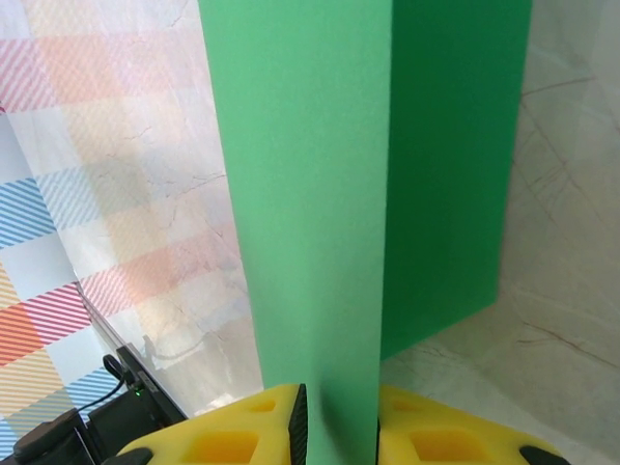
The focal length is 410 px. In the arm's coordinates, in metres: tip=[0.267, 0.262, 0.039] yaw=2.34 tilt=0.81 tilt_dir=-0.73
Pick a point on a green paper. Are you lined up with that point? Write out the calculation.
Green paper: at (301, 67)
Where the gripper would land if lowered straight down: (334, 403)
Offset right in the picture ≈ -0.015 m
Offset up in the picture ≈ 0.068 m
Picture right, in the arm's axes = (cos(yaw), sin(yaw)) = (cos(2.34), sin(2.34)) = (-0.696, 0.718)
Picture up, in the arm's axes = (-sin(yaw), cos(yaw)) = (-0.718, -0.696)
Move = offset right * picture right + offset up * picture up = -0.015 * (-0.696, 0.718) + 0.068 * (-0.718, -0.696) = (-0.038, -0.058) m
New position = tip + move = (0.267, 0.262) + (-0.038, -0.058) = (0.229, 0.204) m
Length of the move = sqrt((-0.038)^2 + (-0.058)^2) = 0.069 m
Lined up (within 0.02 m)? 0.069 >= 0.02, so no
